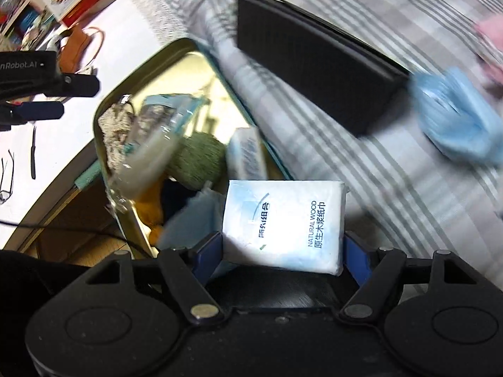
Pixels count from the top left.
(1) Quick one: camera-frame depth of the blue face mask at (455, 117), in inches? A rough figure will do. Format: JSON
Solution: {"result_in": 5}
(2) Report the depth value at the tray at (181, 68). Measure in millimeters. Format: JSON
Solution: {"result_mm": 335}
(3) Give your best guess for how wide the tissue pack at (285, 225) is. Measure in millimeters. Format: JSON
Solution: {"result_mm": 43}
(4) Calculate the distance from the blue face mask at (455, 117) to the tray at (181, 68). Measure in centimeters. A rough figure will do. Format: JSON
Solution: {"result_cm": 34}
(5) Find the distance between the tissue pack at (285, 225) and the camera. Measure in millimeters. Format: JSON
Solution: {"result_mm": 125}
